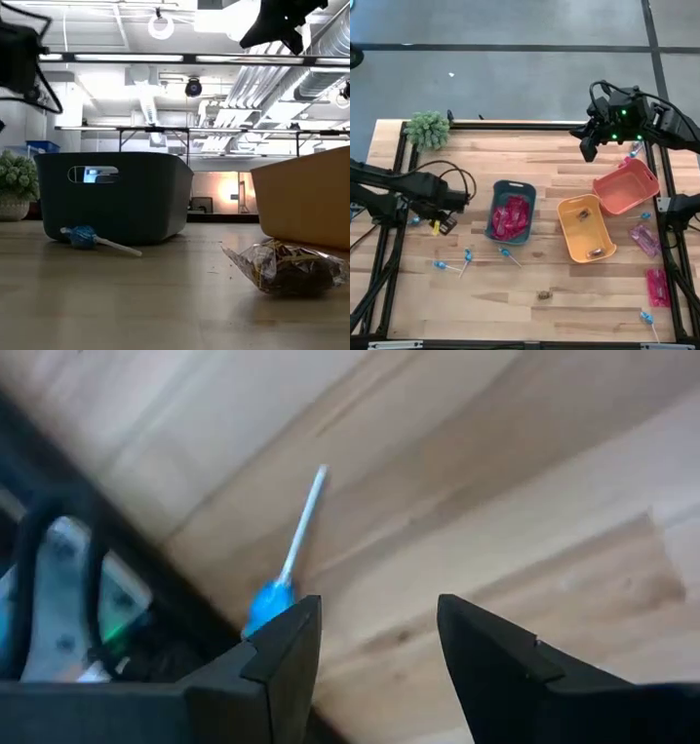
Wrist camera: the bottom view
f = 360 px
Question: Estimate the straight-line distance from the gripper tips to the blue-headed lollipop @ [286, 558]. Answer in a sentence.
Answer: The distance separating the blue-headed lollipop @ [286, 558] from the fingertips is 0.065 m.

